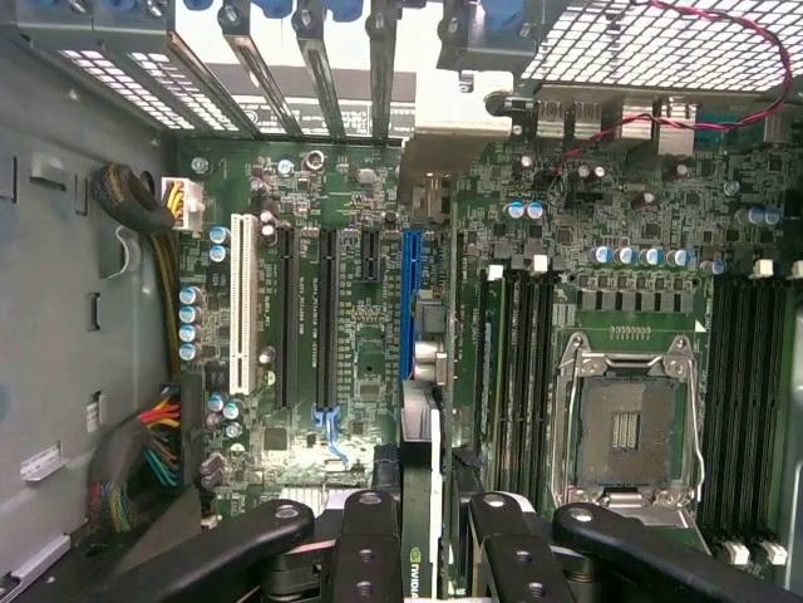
> distance the gpu at x=423, y=484 and the motherboard at x=364, y=353
(Unit: centimetres) No need to be exact. Just the number.
13
> What's the grasp width for the CPU socket, in centimetres? No need to be exact. Just the number.
8
